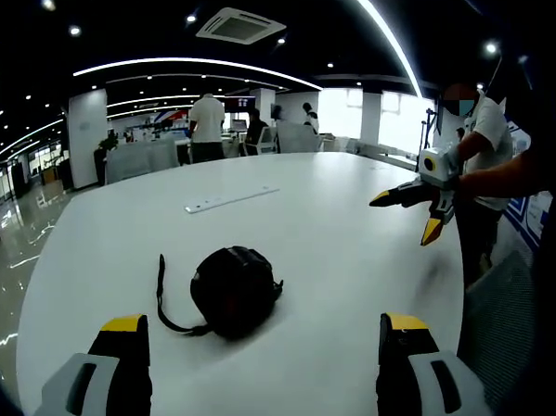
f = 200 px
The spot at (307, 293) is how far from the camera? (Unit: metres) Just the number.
0.243
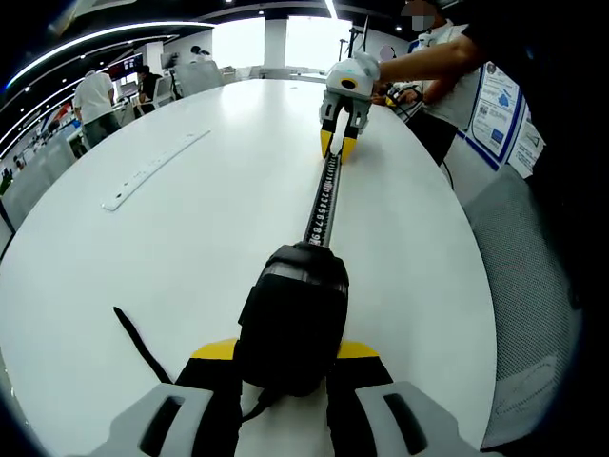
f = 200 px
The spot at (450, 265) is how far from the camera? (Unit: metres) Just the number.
0.201
